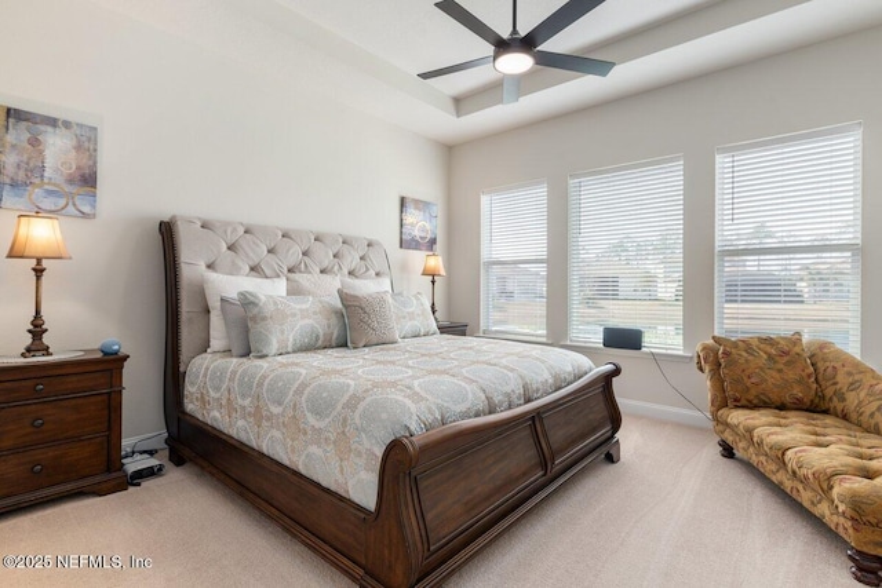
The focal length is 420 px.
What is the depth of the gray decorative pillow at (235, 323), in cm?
262.1
